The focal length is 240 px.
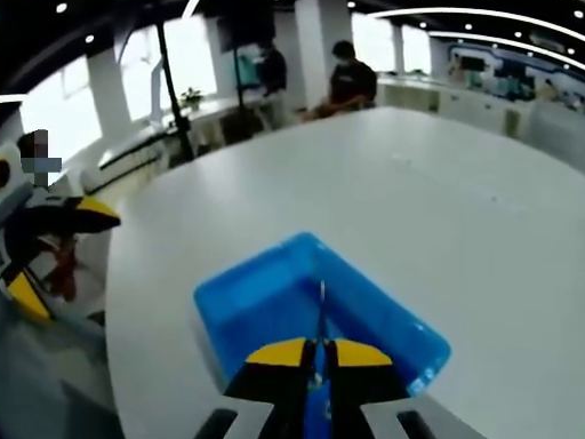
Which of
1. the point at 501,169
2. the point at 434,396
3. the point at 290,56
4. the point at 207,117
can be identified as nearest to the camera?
the point at 434,396

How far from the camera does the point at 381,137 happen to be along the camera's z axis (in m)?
0.608

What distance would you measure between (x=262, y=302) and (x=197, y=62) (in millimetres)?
4114

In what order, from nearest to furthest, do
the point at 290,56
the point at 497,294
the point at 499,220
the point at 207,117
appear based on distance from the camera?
the point at 497,294, the point at 499,220, the point at 207,117, the point at 290,56

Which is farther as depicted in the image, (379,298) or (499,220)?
(499,220)

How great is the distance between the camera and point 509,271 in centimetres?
19.4

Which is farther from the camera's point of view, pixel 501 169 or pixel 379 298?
pixel 501 169

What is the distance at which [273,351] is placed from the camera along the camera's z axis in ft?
0.289

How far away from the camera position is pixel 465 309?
0.179 metres

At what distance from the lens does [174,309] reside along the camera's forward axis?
24.0 cm

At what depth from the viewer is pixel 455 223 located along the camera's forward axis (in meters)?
0.283

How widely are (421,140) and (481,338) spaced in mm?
564

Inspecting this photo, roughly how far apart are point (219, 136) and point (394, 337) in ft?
8.912

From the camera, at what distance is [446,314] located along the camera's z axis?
0.181 metres

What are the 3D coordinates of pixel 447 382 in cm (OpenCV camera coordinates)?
(11.9, 13.1, 13.0)

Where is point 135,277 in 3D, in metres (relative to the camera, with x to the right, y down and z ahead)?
(-0.230, 0.082, 0.291)

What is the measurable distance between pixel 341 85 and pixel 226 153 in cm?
171.8

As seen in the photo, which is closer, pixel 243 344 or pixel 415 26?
pixel 243 344

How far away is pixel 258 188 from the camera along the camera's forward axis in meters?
0.447

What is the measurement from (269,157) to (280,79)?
181.7cm

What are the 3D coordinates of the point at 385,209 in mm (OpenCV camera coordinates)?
(135, -14, 334)

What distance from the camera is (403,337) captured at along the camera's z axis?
14.6 cm

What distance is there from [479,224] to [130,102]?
426.9 centimetres
